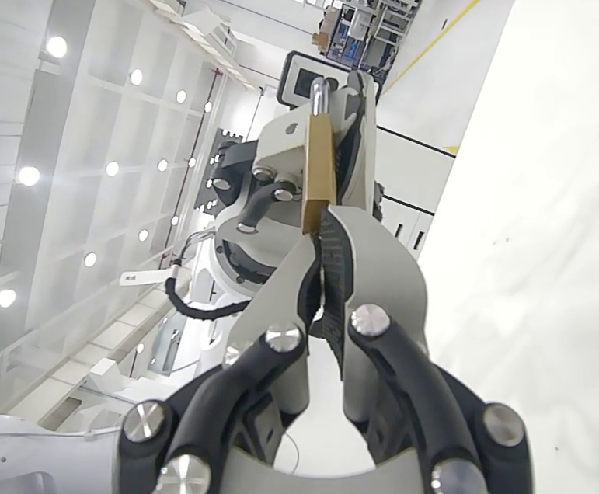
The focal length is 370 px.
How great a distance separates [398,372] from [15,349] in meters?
5.218

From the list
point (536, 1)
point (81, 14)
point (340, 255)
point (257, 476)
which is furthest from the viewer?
point (81, 14)

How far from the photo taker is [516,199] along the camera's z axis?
0.372 m

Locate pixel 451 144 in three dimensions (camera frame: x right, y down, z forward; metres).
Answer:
(1.034, -0.701, 2.432)

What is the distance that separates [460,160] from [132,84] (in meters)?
4.937

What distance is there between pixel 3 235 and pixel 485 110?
13.961 ft

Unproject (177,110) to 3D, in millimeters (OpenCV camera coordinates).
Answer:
(-1897, -2174, 5776)

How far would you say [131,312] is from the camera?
19.449 feet

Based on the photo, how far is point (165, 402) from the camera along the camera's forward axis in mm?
78

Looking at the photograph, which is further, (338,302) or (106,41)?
(106,41)

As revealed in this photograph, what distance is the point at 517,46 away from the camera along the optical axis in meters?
0.460

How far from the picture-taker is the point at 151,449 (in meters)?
0.068

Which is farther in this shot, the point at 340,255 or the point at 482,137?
the point at 482,137

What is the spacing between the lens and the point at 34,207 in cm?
369.0

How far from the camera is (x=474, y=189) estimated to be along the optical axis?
47.7cm

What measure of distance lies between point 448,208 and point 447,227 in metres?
0.034

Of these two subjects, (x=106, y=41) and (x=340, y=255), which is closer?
(x=340, y=255)

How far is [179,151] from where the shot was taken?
6.160 m

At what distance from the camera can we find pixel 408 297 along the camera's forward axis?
9.1cm

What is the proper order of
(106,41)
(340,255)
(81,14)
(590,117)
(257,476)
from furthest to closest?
(106,41) → (81,14) → (590,117) → (340,255) → (257,476)

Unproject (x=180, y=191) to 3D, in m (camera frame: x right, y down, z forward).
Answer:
(-2.053, -1.008, 6.534)

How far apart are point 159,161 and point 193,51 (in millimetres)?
1751

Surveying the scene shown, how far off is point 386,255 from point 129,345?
6087 mm
